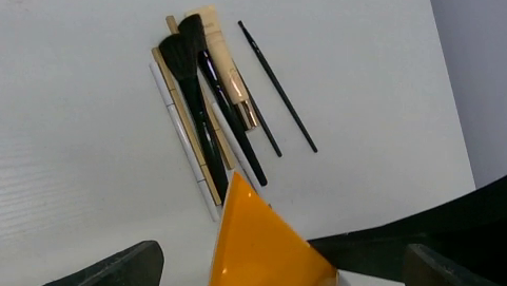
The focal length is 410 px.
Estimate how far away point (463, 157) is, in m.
0.685
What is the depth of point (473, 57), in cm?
71.1
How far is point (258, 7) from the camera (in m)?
0.449
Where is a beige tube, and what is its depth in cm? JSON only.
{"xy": [218, 49], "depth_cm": 39.4}
